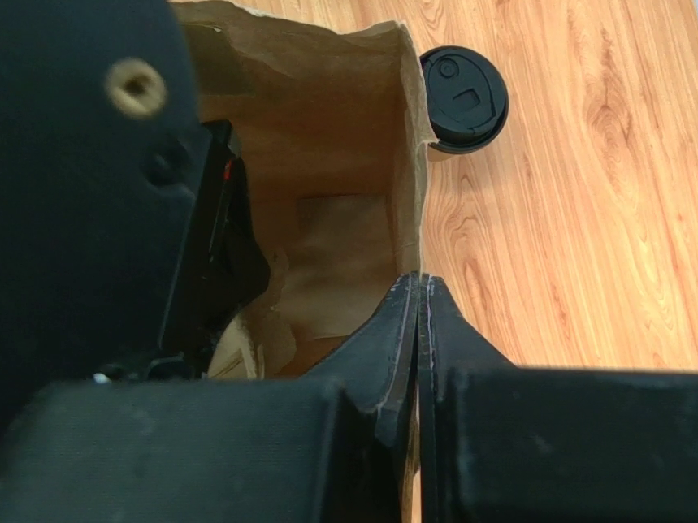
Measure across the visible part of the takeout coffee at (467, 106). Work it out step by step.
True size ≈ 8.4 cm
Opposite edges: (459, 46), (474, 150)
Apparent size = √((474 - 459)² + (150 - 46)²) = 105 px
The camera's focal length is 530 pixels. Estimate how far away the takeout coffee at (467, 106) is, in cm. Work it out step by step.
Depth = focal length · true size / apparent size = 530 · 8.4 / 105 = 42.4 cm
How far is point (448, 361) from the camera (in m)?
0.08
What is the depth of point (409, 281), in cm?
13.8
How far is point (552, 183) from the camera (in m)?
0.54
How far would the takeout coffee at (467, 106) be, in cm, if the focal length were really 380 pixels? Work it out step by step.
Depth = focal length · true size / apparent size = 380 · 8.4 / 105 = 30.4 cm
